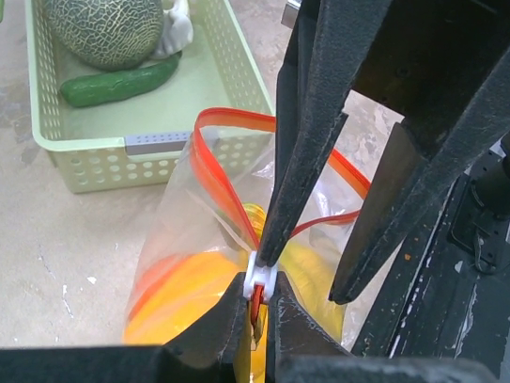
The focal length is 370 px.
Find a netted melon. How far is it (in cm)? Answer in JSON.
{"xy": [112, 26], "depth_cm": 35.9}
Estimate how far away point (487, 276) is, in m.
0.43
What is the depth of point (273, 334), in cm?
8.7
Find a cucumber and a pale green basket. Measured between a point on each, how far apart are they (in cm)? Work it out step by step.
Cucumber: pixel (91, 89), depth ≈ 38.7 cm
Pale green basket: pixel (120, 144), depth ≈ 29.9 cm
Gap across the image ≈ 10.4 cm
Depth gap = 38.7 − 29.9 = 8.8 cm
Total distance = √(gap across the image² + depth gap²) = √(10.4² + 8.8²) = 13.6 cm
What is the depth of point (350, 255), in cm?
11.1
